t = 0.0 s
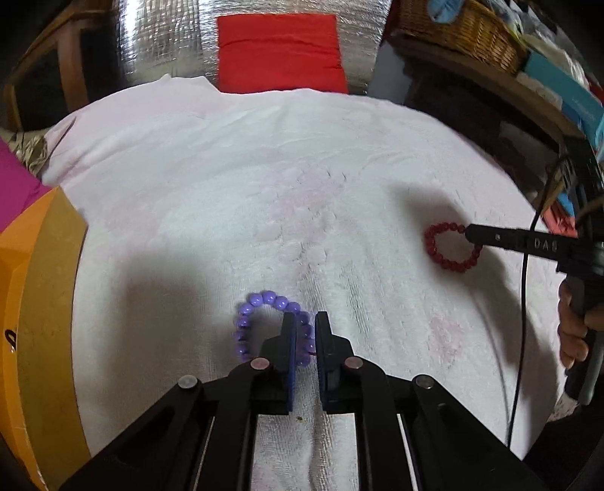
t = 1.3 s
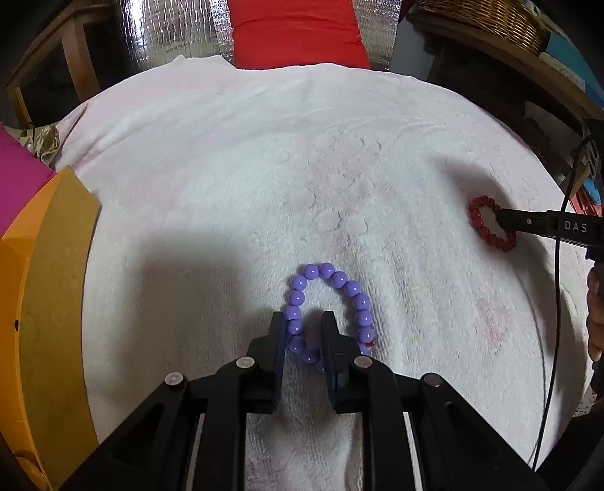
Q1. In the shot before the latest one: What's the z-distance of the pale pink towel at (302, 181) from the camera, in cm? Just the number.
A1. 22.5

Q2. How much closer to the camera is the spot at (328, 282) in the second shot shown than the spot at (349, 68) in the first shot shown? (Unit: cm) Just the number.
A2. 54.6

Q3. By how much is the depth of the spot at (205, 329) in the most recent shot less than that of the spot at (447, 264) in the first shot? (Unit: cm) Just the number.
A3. 6.1

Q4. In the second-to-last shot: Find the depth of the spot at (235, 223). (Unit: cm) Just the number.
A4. 19.0

